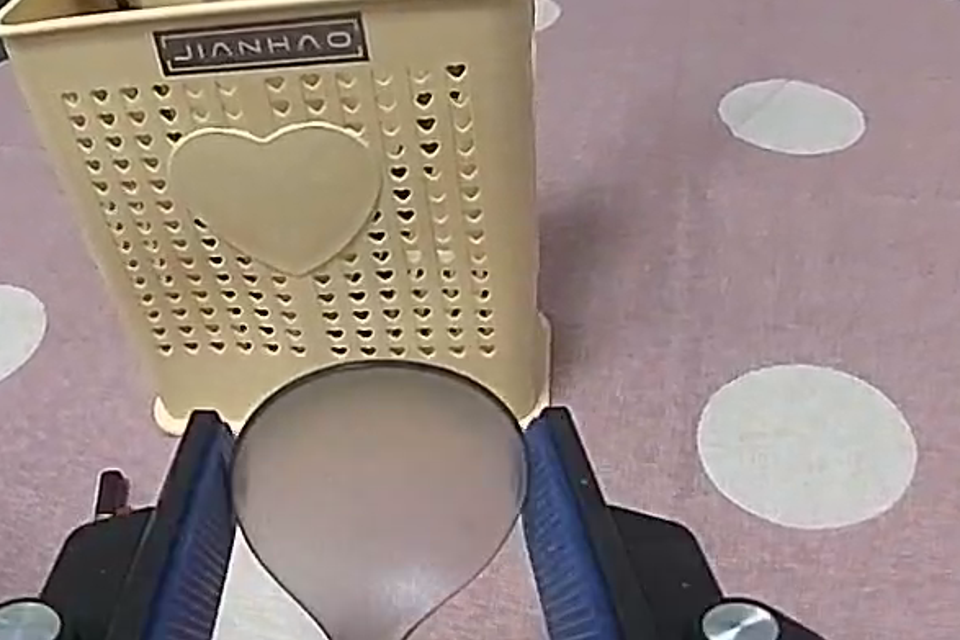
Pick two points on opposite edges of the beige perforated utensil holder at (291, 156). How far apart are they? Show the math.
Real size ≈ 13.1 cm
Edge pixels: (56, 169), (533, 154)
Size in the image = sqrt((533 - 56)^2 + (169 - 154)^2) = 477 px
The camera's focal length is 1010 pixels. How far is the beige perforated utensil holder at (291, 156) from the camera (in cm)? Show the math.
Depth = focal length * real size / size in the image = 1010 * 13.1 / 477 = 27.7 cm
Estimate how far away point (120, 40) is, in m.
0.24
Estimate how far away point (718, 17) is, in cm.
53.8
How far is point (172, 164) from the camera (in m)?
0.26
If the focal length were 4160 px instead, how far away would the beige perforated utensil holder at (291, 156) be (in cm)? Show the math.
Depth = focal length * real size / size in the image = 4160 * 13.1 / 477 = 114.2 cm
